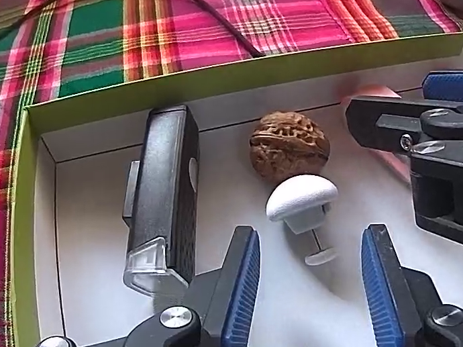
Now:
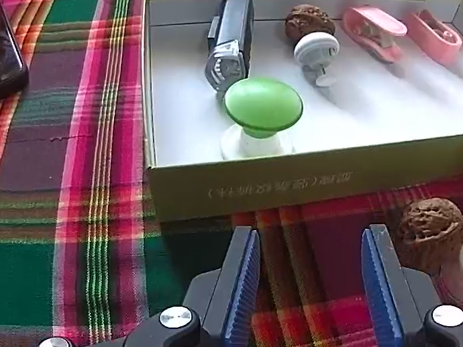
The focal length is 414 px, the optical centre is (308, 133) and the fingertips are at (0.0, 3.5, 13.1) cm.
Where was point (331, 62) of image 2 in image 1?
[327, 217]
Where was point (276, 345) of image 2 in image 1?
out of view
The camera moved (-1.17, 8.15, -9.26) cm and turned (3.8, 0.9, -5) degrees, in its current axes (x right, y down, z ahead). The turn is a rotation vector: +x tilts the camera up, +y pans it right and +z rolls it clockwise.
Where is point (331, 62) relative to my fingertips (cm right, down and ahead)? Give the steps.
Match in image 1: (327, 217)
Lens distortion: small
With the camera's turn undone = (327, 217) rotated by (-3.8, -0.9, 5) degrees = (312, 247)
Disparity in y = 247 - 62 = 185 px
Pixels from centre = 247 - 133 = 114 px
Depth = (focal length · move down - pixels from centre · move ahead) / disparity = (414 · 8.15 - 114 · (-9.26)) / 185 = (3374.1 - (-1055.64)) / 185 = 4429.74 / 185 = 23.9 cm
Right of the camera = (x - centre x) · depth / focal length = (331 - 308) · 23.9 / 414 = 1.3 cm
Down from the camera = (y - centre y) · depth / focal length = (62 - 133) · 23.9 / 414 = -4.1 cm
Offset = (right, down, depth) - fingertips = (1.3, -4.1, 23.9) - (0.0, 3.5, 13.1) = (1.3, -7.6, 10.8) cm
Is that point where the fingertips would close? no
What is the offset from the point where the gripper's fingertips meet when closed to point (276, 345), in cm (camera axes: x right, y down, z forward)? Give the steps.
Match in image 1: out of view, so can't triangulate
Depth ≈ 13.5 cm
Right of the camera ≈ -1.2 cm
Down from the camera ≈ 7.6 cm
Offset = (right, down, depth) - fingertips = (-1.2, 7.6, 13.5) - (0.0, 3.5, 13.1) = (-1.2, 4.1, 0.4) cm
Is that point where the fingertips would close? no
